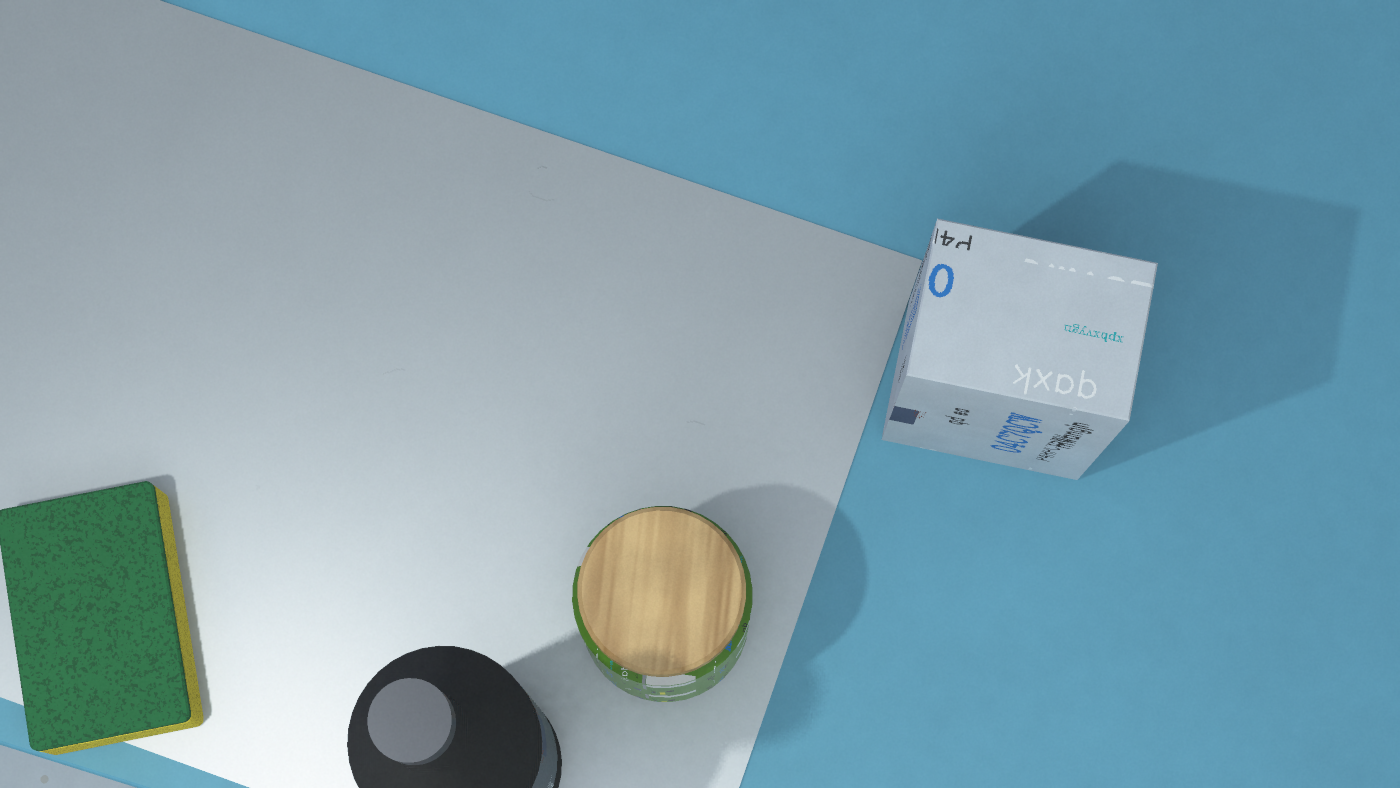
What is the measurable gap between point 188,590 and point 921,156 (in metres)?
0.41

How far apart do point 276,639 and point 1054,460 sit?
1.241 feet

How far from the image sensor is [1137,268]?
1.09 meters

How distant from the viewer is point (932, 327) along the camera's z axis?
3.572 feet

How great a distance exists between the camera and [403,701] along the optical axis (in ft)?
2.99

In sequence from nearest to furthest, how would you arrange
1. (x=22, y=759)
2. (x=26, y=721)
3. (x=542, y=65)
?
1. (x=26, y=721)
2. (x=542, y=65)
3. (x=22, y=759)

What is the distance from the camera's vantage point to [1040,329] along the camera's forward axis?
1088 mm

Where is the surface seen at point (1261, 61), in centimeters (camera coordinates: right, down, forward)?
(28.0, -16.6, 127.5)

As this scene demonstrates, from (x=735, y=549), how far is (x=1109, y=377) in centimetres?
18.0

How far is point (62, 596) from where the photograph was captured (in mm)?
1184

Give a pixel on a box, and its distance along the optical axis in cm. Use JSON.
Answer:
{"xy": [1019, 350], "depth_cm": 108.7}

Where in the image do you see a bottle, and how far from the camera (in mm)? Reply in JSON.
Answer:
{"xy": [450, 727], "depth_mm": 910}

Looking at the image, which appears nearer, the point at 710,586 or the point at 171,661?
the point at 710,586

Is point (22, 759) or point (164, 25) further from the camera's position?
point (22, 759)

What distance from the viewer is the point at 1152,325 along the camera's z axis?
1.25m

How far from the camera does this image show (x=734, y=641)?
3.662 feet

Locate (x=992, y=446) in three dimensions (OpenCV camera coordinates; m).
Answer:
(0.137, 0.025, 1.196)

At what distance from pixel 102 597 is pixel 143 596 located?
0.062ft

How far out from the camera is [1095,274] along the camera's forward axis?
109.3cm
